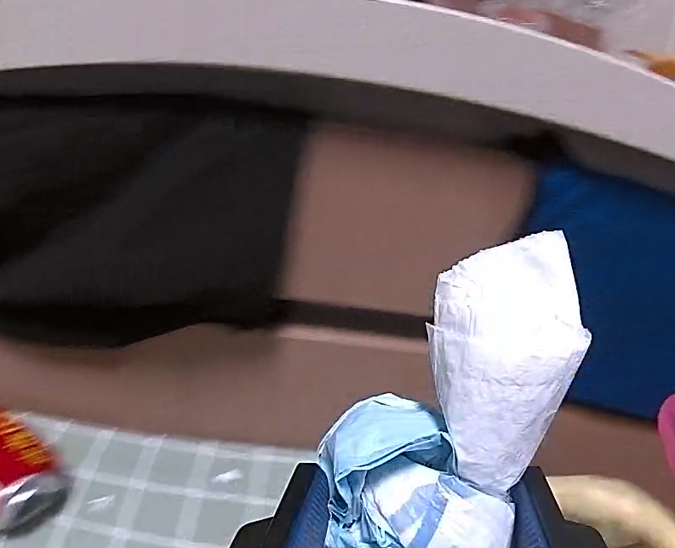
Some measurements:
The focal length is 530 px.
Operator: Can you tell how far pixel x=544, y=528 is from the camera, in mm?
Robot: 84 mm, roughly.
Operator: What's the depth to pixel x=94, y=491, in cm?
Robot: 35.2 cm from the camera.
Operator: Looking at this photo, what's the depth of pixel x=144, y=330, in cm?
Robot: 38.1 cm.
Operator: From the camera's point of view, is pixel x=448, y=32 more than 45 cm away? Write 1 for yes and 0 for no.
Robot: 0
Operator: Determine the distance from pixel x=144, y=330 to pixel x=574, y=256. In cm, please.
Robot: Approximately 32.3 cm.
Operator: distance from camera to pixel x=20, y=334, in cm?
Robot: About 38.5 cm from the camera.
